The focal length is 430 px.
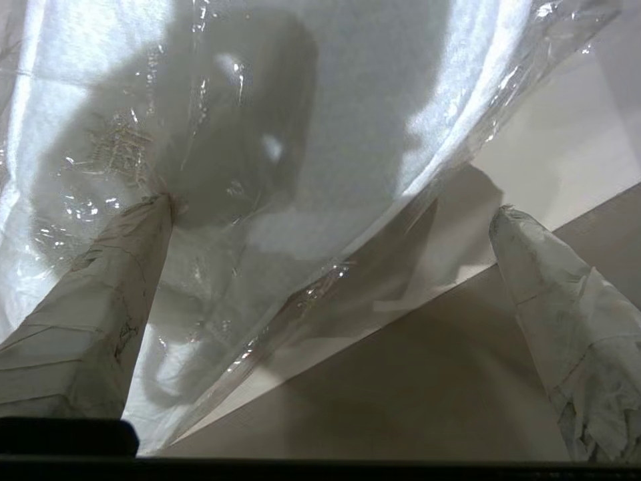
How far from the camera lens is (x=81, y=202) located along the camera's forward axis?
13.5cm

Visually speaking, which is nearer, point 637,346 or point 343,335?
point 637,346

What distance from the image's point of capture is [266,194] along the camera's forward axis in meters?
0.132

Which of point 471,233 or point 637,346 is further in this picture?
point 471,233

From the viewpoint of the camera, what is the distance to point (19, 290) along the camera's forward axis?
5.78 inches

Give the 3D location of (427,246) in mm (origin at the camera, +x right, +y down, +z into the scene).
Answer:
(41, 2, 170)

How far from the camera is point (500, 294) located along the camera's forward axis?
0.561 feet

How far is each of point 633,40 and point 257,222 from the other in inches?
4.74

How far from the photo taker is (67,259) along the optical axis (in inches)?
5.48

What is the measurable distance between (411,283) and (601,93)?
0.091m

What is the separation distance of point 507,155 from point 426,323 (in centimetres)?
7.5

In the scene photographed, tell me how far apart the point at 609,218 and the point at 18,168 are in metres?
0.201

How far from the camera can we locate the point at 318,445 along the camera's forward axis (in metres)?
0.184

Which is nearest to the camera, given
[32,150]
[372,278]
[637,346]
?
[637,346]

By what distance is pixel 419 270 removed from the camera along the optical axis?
176 millimetres

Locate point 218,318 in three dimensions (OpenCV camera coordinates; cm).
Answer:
(-3.7, 2.8, 15.4)

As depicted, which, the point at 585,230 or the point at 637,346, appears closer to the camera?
the point at 637,346

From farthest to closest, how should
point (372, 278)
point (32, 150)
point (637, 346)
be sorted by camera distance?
1. point (372, 278)
2. point (32, 150)
3. point (637, 346)

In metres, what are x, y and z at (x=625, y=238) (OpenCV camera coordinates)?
(0.102, -0.001, 0.148)

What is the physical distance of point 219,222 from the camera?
139 mm

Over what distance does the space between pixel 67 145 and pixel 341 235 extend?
0.089 m

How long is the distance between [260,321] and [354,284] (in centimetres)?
4.6

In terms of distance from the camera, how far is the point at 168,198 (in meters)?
0.134
